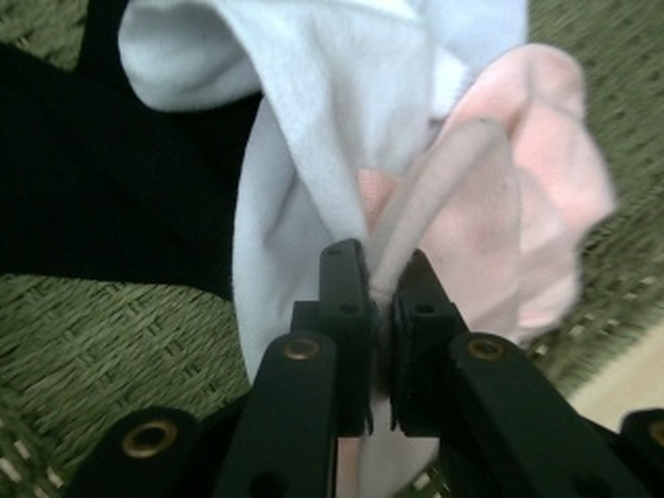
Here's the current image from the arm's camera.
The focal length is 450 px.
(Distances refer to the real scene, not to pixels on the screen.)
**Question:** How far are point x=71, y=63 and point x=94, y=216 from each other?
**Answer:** 6.1cm

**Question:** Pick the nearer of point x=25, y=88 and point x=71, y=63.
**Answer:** point x=25, y=88

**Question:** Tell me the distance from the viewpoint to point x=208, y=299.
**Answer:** 17.9cm

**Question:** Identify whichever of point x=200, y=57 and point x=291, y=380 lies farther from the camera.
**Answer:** point x=200, y=57

